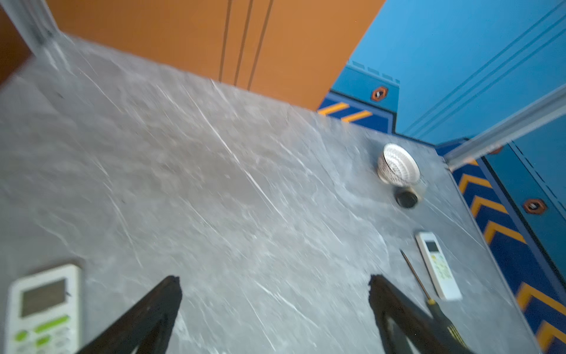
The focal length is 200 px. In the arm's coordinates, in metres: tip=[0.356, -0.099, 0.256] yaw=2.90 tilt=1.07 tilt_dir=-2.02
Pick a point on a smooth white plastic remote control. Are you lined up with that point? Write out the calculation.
Smooth white plastic remote control: pixel (42, 329)
Where the gripper would land if lowered vertically: (214, 303)
Gap right in the image ≈ -0.176 m
Gap up in the image ≈ -0.024 m
Image right, in the arm's axes = (cos(yaw), sin(yaw)) = (cos(2.90), sin(2.90)) = (-0.971, 0.239)
Image up, in the arm's axes = (-sin(yaw), cos(yaw)) = (-0.239, -0.971)
Move = gap right · image right + gap up · image up = -0.176 · (-0.971, 0.239) + (-0.024) · (-0.239, -0.971) = (0.177, -0.019) m
Goal = tip + move = (0.356, -0.099) + (0.177, -0.019) = (0.533, -0.118) m
Distance to move = √(0.177² + (-0.019)²) = 0.178 m
Lined up (within 0.02 m)? 0.178 ≥ 0.02, so no
